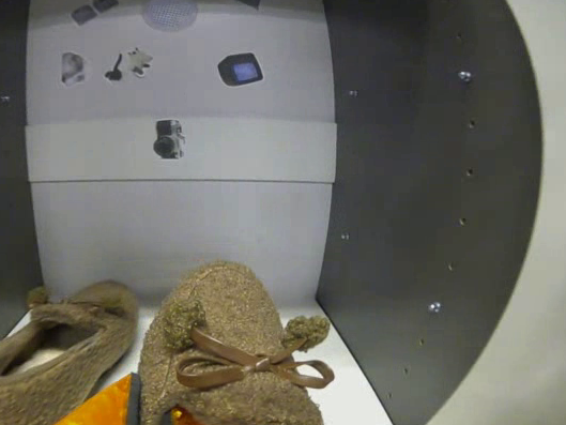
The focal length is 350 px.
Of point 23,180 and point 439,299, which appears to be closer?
point 439,299

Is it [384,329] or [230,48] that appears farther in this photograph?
[230,48]

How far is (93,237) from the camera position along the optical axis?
12.97 inches

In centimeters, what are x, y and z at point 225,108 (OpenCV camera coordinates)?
(-5.2, -12.0, 33.9)

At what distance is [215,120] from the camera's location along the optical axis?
0.338 m

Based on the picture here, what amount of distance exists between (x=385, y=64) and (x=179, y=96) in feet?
0.667

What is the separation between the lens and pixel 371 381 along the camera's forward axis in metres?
0.253

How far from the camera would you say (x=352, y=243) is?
331mm

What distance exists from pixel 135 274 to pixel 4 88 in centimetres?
26.8

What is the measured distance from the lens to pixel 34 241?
0.309 meters

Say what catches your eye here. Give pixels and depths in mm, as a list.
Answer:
- white back panel [178,153]: 333 mm

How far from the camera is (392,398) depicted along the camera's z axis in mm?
215

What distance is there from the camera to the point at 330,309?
14.41 inches

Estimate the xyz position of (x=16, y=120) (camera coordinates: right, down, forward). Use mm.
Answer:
(-254, -115, 266)

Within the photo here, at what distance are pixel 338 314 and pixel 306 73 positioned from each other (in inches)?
11.15

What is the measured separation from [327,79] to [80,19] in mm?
278

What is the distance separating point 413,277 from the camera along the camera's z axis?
0.229 meters

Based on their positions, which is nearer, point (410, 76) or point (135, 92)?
point (410, 76)
